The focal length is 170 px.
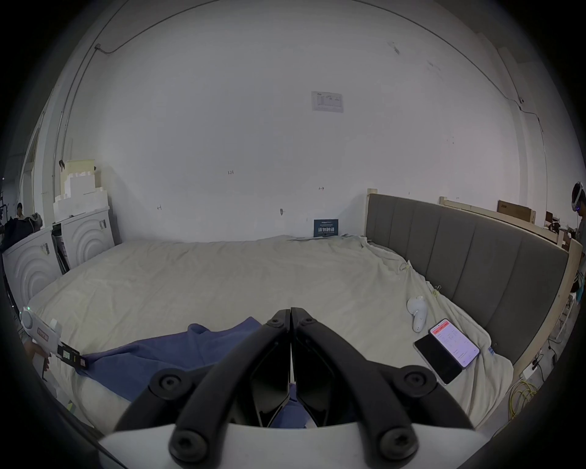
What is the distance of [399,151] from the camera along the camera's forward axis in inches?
42.76

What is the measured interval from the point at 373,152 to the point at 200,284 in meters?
1.33

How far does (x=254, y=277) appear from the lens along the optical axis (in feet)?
2.18

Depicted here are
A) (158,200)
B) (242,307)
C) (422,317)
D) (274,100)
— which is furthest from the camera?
(158,200)

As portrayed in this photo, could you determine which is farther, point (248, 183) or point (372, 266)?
point (248, 183)

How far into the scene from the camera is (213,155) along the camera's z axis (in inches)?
41.05

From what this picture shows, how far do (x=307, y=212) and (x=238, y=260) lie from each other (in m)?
0.59

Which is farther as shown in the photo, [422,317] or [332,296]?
[332,296]

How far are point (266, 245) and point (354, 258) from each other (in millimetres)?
523

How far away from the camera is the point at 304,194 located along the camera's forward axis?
45.56 inches

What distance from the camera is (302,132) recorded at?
1037 mm

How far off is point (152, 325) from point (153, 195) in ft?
3.84

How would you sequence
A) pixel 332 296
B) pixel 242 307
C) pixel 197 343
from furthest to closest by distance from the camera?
pixel 332 296 > pixel 242 307 > pixel 197 343

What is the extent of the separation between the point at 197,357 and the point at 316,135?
127.4 centimetres

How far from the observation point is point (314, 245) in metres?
1.02

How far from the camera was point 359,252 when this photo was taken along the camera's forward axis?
83.3cm

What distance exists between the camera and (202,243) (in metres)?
1.09

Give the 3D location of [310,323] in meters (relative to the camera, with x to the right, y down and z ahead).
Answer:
(0.009, 0.047, 0.085)

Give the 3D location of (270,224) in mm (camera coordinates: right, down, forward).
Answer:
(-158, -70, 1201)

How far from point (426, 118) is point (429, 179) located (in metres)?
0.56

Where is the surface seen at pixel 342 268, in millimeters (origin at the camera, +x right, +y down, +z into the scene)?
(207, 140, 705)

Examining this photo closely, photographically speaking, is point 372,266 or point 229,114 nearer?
point 372,266

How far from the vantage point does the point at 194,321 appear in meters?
0.41
